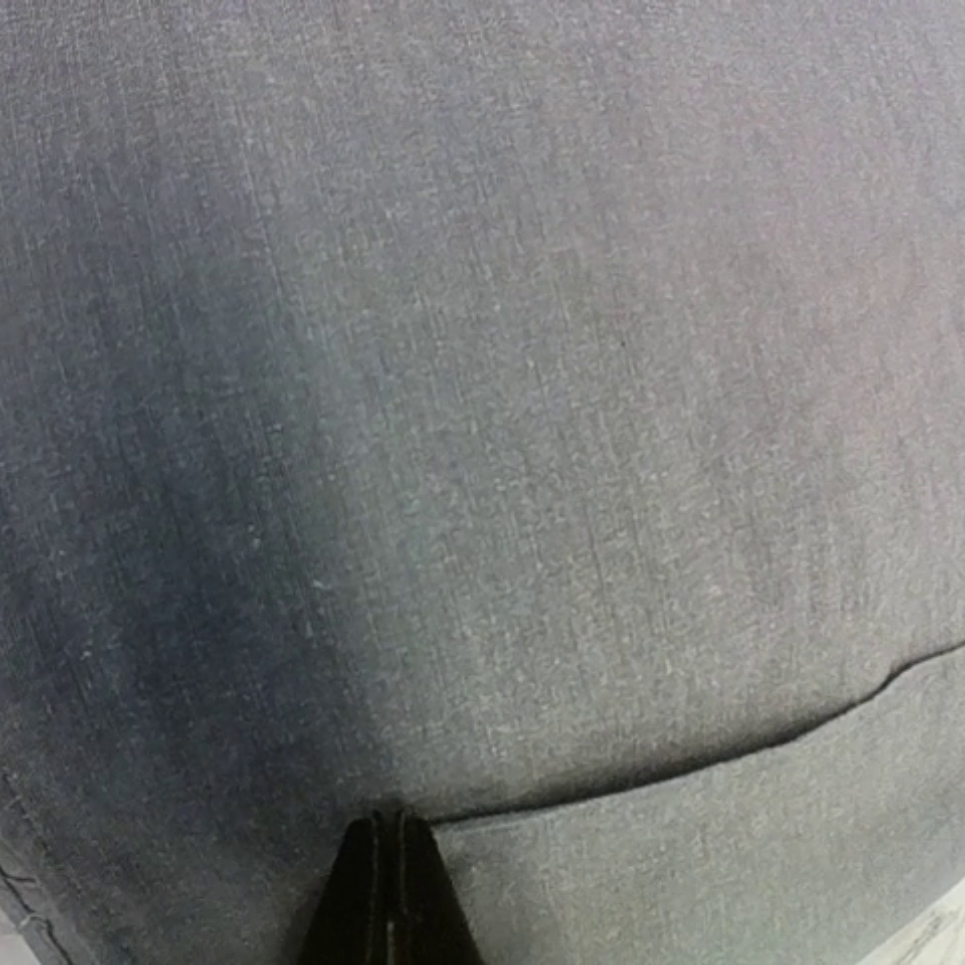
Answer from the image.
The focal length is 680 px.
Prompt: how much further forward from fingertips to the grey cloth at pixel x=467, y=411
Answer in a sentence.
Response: To be level with the grey cloth at pixel x=467, y=411, the gripper must still advance 3 cm.

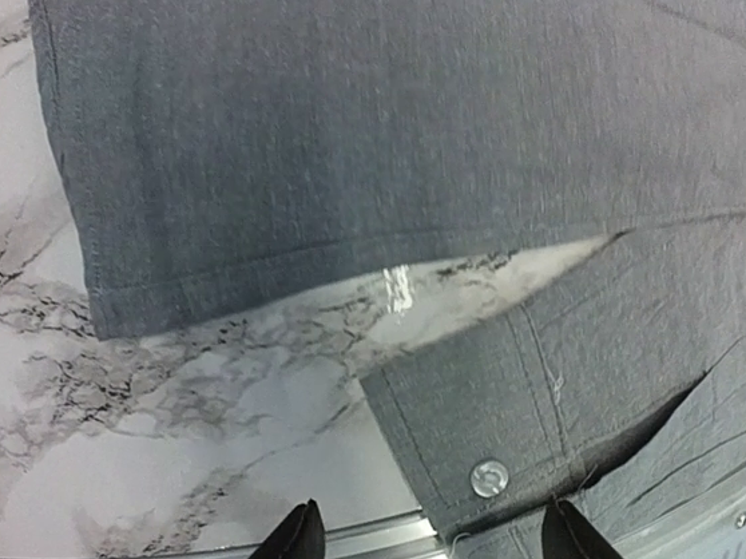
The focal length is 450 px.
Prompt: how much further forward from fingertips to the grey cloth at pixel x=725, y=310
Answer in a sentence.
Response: To be level with the grey cloth at pixel x=725, y=310, the gripper must still advance 7 cm.

